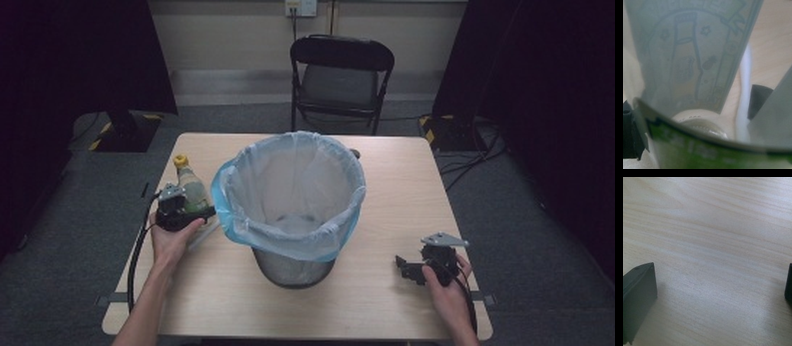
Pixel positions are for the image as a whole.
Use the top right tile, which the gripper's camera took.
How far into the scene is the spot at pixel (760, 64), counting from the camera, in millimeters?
204 millimeters
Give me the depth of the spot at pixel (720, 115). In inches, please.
5.3 inches
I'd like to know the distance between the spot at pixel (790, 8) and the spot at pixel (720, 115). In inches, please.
13.2 inches
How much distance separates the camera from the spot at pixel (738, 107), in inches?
5.9 inches
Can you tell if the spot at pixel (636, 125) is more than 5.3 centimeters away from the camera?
yes
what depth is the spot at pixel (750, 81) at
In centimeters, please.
18.1 centimeters
